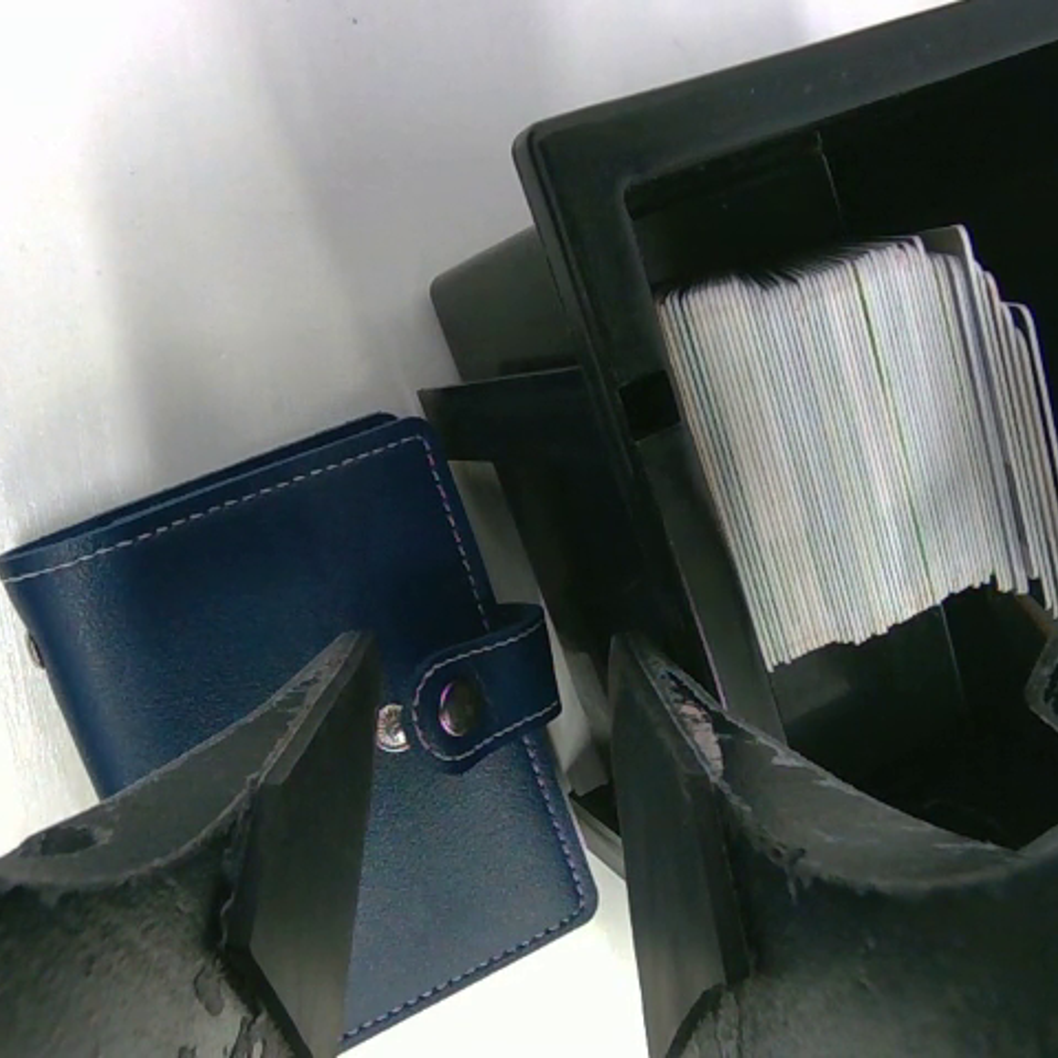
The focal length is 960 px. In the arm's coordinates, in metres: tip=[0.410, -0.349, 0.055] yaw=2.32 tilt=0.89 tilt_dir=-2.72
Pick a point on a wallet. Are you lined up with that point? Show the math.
Wallet: at (188, 596)
Spot straight below the gripper: (456, 634)
Gap right in the image: about -0.043 m
Gap up in the image: about 0.008 m
Image right, in the arm's axes = (cos(yaw), sin(yaw)) = (cos(2.32), sin(2.32)) = (-0.681, 0.732)
Image up, in the arm's axes = (-sin(yaw), cos(yaw)) = (-0.732, -0.681)
Move = gap right * image right + gap up * image up = -0.043 * (-0.681, 0.732) + 0.008 * (-0.732, -0.681) = (0.023, -0.037) m
Goal = tip + move = (0.410, -0.349) + (0.023, -0.037) = (0.433, -0.386) m
Length of the move = sqrt(0.023^2 + (-0.037)^2) = 0.044 m
Lined up (within 0.02 m)? 0.044 >= 0.02, so no
